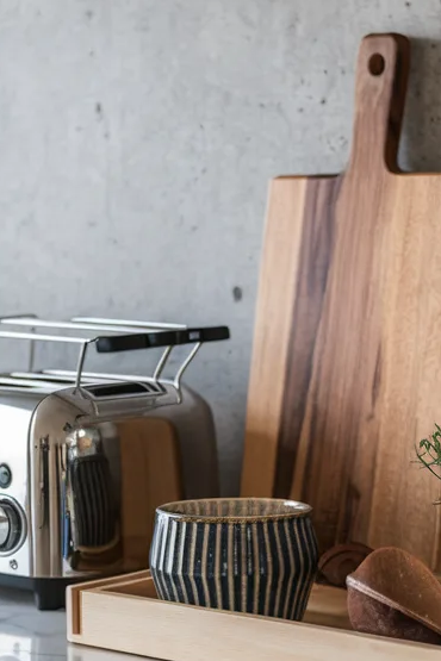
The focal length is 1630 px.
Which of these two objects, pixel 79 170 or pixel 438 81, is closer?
pixel 438 81

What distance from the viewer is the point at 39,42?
5.80ft

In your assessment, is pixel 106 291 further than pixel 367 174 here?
Yes

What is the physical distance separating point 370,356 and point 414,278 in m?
0.08

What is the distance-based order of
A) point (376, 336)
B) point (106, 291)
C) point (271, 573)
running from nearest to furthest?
1. point (271, 573)
2. point (376, 336)
3. point (106, 291)

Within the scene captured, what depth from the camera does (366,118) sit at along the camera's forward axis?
1452 mm

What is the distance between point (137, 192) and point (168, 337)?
238mm

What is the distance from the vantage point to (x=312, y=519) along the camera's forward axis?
145cm

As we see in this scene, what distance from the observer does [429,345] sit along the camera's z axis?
1396mm

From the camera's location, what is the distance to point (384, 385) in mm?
1430

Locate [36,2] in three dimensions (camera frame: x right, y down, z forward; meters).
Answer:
(-0.20, -0.35, 1.77)

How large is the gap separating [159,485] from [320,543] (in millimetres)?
158

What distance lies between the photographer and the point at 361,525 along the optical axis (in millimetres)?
1442

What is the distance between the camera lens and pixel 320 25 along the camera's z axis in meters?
1.53

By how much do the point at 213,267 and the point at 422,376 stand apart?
310 millimetres

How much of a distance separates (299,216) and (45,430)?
0.31 meters

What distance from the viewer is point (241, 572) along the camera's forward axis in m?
1.22

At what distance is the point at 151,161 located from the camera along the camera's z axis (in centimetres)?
167

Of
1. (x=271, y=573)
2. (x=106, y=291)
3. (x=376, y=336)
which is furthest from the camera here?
(x=106, y=291)

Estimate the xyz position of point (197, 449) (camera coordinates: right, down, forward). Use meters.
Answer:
(-0.02, 0.11, 1.54)

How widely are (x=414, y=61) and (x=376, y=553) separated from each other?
47 centimetres

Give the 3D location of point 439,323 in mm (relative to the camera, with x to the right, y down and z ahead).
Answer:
(188, -6, 1391)
